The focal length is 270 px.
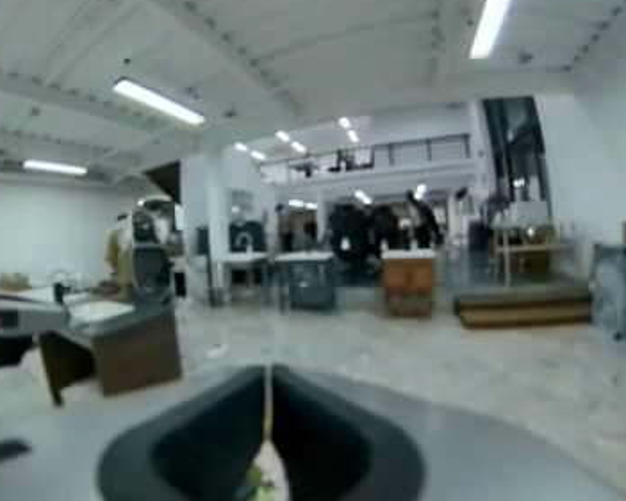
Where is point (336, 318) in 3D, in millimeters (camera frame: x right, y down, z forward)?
(308, 871, 3430)

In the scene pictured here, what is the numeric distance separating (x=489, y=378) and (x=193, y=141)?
195.65 inches

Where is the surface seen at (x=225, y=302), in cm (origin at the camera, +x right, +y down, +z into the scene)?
(-145.5, 88.9, 430.9)

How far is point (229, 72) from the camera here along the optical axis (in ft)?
8.104

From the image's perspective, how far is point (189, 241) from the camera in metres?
4.642

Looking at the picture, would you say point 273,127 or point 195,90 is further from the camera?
point 273,127

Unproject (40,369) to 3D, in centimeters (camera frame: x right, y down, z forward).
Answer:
(-227.9, 108.8, 148.5)

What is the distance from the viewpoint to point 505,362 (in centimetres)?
191.3

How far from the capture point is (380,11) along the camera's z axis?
180.9cm

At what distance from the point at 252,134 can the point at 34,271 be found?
518.3 centimetres

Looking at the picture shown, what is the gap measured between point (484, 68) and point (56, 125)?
19.207 feet

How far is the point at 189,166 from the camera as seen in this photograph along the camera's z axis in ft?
15.009

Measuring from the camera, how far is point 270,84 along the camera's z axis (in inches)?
110.09

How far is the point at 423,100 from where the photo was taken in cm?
313.2

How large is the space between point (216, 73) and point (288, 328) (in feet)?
9.933

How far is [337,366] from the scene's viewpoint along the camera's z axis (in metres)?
2.164

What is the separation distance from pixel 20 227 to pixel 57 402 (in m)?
4.925

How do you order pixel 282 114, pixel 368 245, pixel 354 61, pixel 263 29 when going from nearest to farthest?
1. pixel 263 29
2. pixel 354 61
3. pixel 282 114
4. pixel 368 245

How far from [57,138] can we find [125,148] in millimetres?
1203

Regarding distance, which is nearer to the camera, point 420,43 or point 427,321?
point 420,43

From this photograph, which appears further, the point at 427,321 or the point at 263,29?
the point at 427,321

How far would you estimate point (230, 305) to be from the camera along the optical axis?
4.134m

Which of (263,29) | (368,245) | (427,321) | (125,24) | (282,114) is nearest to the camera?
(125,24)
